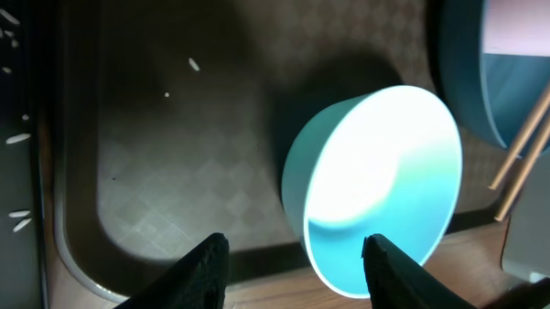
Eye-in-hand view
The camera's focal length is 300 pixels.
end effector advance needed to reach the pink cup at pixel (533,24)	0.12 metres.
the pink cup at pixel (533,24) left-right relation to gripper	Right.
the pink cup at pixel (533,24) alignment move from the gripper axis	Right 0.14 metres, up 0.06 metres.
